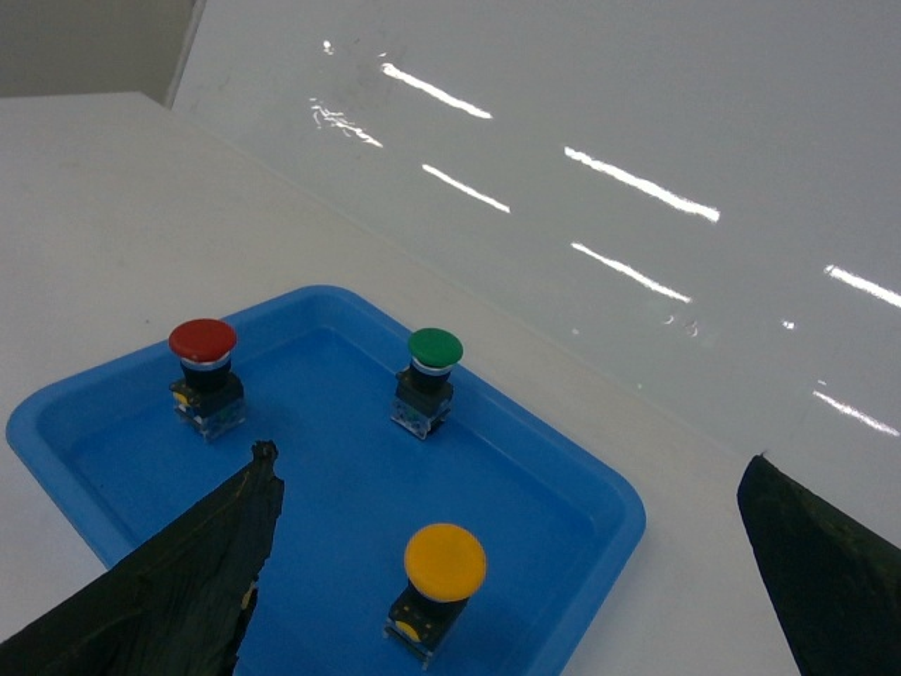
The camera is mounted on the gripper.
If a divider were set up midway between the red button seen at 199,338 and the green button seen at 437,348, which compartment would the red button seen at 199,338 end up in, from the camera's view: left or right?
Left
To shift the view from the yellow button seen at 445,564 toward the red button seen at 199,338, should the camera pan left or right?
Left
